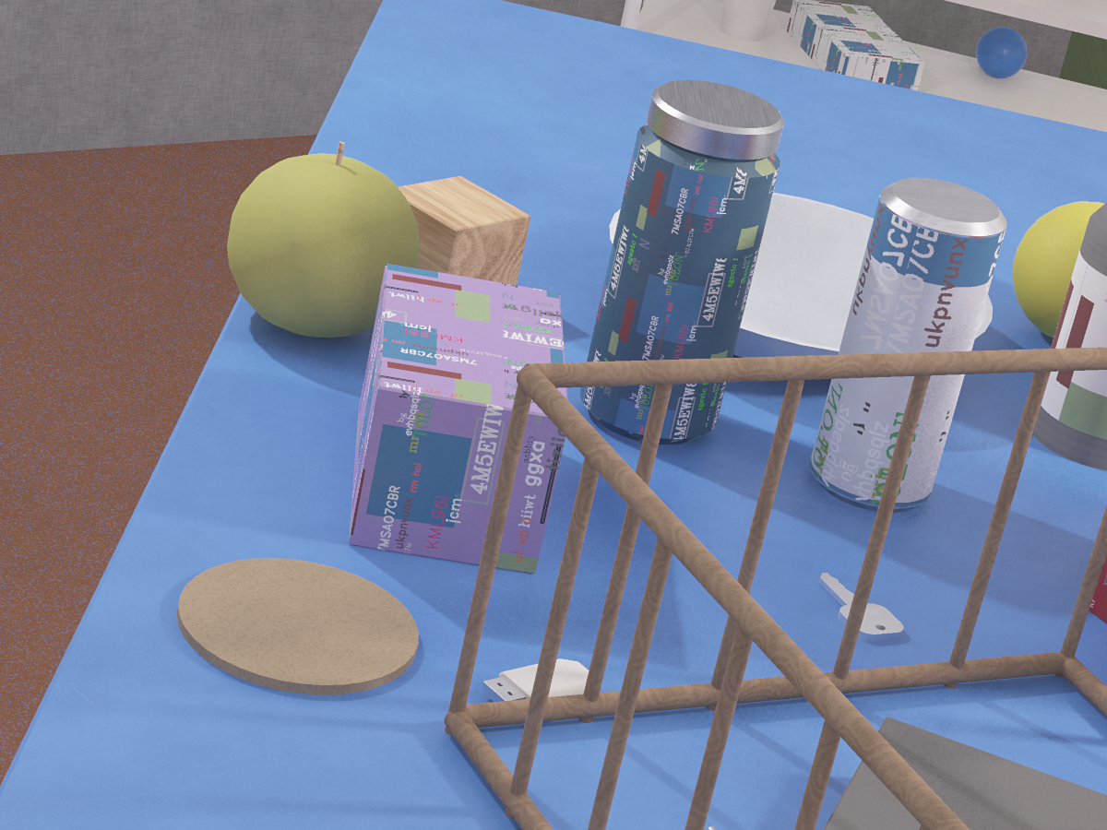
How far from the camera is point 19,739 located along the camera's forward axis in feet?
8.35

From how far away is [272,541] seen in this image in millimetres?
1116

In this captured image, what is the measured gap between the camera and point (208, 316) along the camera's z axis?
3.39 meters

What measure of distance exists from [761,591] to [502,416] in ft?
0.44

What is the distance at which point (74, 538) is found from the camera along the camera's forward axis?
2.87 m

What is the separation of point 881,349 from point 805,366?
0.680ft

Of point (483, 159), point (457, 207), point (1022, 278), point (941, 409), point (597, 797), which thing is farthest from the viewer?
point (483, 159)

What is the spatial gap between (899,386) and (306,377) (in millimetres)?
250

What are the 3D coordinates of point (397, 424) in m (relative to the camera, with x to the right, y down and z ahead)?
(-0.058, 0.004, 1.103)

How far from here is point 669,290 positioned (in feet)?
4.00

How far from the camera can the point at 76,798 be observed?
941 mm

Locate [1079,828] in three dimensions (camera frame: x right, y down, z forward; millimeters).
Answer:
(177, 139, 992)

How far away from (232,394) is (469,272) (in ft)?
0.49

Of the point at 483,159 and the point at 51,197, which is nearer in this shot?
the point at 483,159

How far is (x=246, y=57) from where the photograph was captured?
3.85 meters

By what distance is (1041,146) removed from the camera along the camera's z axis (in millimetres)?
1717

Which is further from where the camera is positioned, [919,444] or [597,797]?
[919,444]
